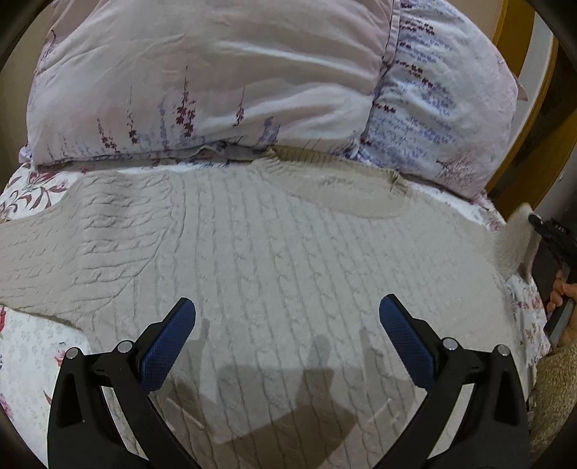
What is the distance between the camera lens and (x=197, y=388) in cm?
10.1

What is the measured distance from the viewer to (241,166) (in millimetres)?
238

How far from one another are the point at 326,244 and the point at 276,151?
0.416 feet

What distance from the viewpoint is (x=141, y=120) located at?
6.73 inches

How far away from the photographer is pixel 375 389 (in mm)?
122

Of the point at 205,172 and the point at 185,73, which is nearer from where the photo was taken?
the point at 185,73

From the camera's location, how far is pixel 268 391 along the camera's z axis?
111mm

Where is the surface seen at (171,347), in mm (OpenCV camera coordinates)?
(-49, 47, 77)

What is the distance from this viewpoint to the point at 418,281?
0.648ft

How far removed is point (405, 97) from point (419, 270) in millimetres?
252

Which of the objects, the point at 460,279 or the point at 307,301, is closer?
the point at 307,301

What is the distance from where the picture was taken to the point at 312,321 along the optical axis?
14.9 cm

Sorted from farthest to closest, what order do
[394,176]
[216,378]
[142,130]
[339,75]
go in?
[394,176] > [339,75] > [142,130] > [216,378]

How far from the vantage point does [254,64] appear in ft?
0.547

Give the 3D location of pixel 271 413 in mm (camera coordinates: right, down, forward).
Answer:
(-10, 106, 103)

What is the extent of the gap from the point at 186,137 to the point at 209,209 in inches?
3.69

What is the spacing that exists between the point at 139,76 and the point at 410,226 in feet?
1.140

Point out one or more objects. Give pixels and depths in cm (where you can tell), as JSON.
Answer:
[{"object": "white bedsheet", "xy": [33, 354]}, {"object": "sweater", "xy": [252, 259], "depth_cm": 17.0}]
